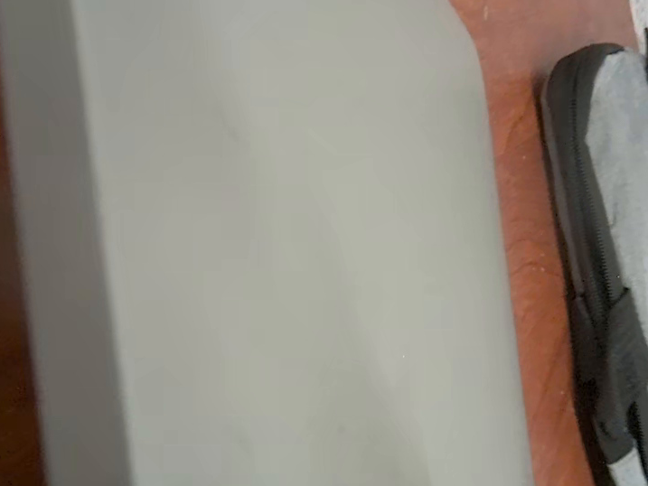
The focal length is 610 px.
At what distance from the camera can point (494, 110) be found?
0.27 metres

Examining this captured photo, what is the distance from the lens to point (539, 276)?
0.891 feet

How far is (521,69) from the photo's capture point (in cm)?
29.3

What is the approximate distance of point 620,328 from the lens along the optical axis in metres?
0.28

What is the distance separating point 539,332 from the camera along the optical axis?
0.26 metres

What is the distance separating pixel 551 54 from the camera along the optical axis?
1.065 feet

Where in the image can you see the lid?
[279,285]
